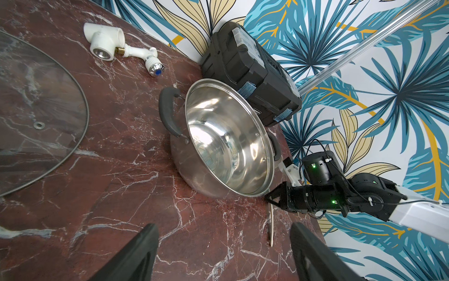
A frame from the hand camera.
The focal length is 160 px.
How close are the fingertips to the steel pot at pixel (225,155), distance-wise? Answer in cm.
36.5 centimetres
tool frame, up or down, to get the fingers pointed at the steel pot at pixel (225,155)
down
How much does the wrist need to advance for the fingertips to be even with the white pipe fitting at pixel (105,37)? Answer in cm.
29.4 centimetres
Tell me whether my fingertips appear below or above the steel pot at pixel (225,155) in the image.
below
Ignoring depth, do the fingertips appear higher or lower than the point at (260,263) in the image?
higher
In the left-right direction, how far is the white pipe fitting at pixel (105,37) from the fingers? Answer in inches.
9.1 inches left
